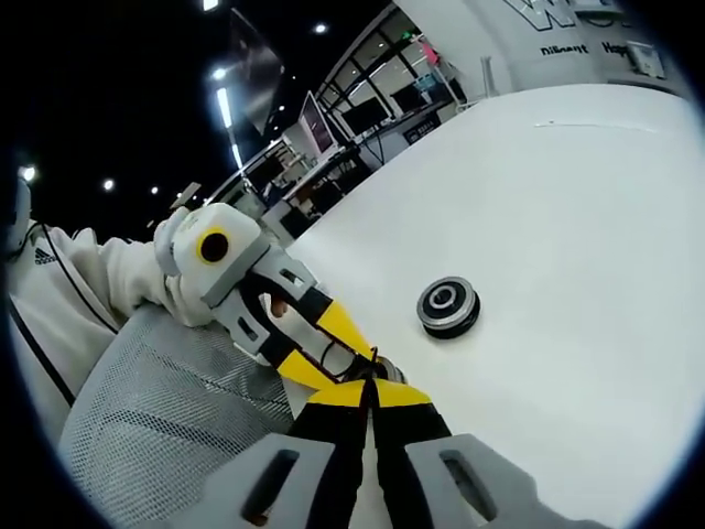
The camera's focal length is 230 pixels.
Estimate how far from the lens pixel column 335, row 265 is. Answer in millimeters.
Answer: 335 mm
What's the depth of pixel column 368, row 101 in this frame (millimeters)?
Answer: 2261 mm
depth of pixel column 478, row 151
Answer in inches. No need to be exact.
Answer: 13 in
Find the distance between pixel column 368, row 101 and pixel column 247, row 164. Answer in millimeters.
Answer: 3495 mm
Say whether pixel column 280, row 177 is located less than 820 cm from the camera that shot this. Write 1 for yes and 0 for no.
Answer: 1
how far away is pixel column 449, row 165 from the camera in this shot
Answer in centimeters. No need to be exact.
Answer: 36 cm
